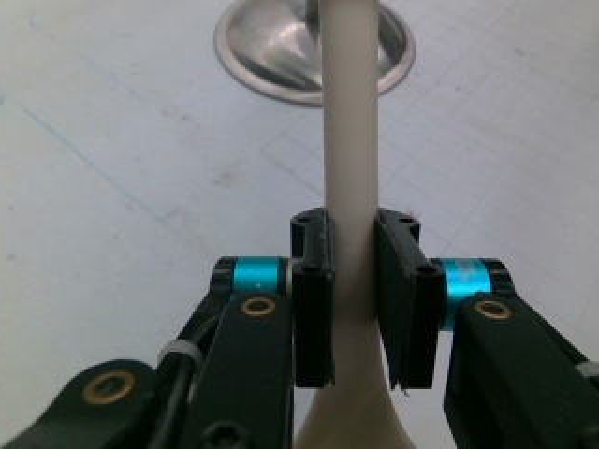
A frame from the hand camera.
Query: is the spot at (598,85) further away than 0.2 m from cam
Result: yes
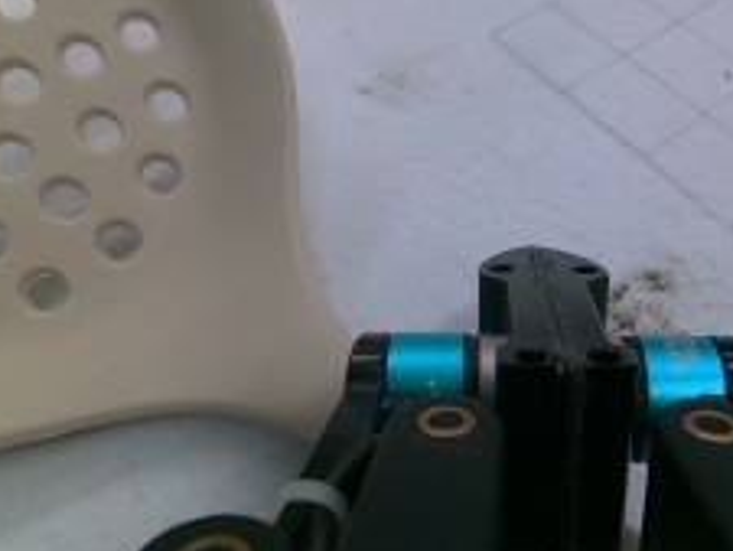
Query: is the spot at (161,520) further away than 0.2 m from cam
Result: no
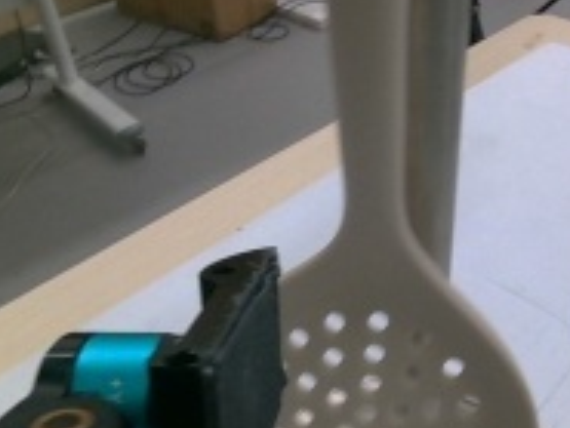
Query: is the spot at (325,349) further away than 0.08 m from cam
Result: yes
